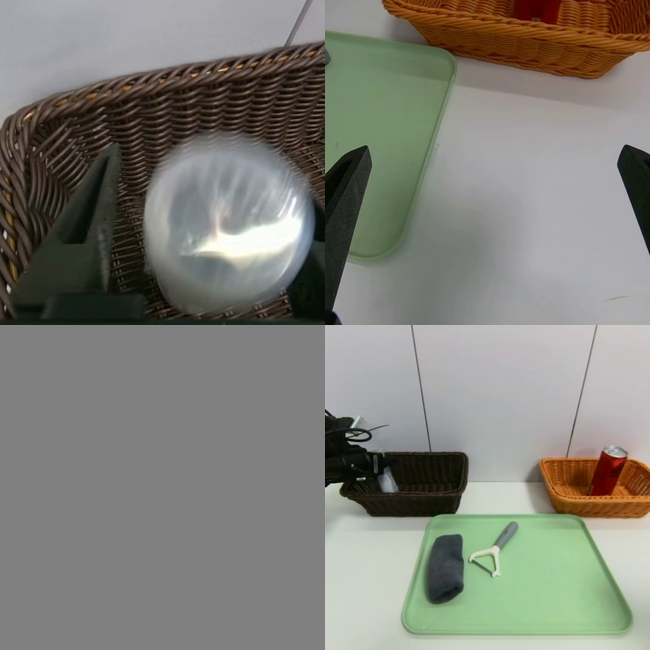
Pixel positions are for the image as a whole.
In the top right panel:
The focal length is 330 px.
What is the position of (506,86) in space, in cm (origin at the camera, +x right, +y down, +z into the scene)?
(2.2, -9.3, 40.0)

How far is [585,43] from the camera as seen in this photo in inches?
12.68

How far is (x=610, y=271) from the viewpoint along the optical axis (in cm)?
30.1

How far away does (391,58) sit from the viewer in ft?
1.351

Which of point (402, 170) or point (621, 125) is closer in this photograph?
point (402, 170)

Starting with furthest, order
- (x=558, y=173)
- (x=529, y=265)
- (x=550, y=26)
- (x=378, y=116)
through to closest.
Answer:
(x=378, y=116), (x=558, y=173), (x=550, y=26), (x=529, y=265)

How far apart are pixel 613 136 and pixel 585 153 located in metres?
0.040

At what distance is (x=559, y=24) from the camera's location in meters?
0.442

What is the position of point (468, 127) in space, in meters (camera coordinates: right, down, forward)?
(-0.023, -0.040, 0.370)

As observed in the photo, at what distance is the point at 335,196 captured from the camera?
3.52 inches

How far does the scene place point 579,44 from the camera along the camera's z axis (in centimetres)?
32.8

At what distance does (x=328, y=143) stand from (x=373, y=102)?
70 millimetres

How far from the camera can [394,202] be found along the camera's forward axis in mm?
323

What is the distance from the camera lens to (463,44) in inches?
15.42

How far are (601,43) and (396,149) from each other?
23.2 centimetres

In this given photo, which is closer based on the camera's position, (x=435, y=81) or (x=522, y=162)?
(x=522, y=162)

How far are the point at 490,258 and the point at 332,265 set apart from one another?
0.234 m

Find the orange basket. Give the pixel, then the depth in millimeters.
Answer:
(543, 43), 346 millimeters
